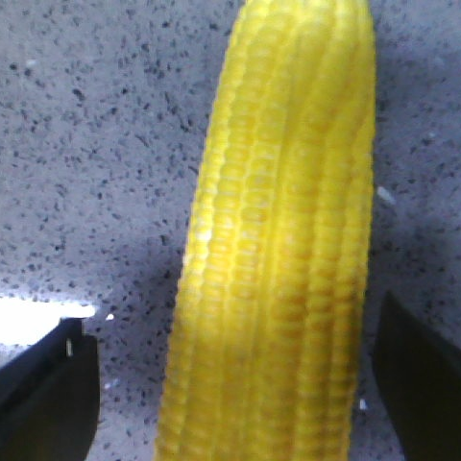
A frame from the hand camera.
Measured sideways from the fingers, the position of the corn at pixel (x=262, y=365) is 0.6 cm to the right.
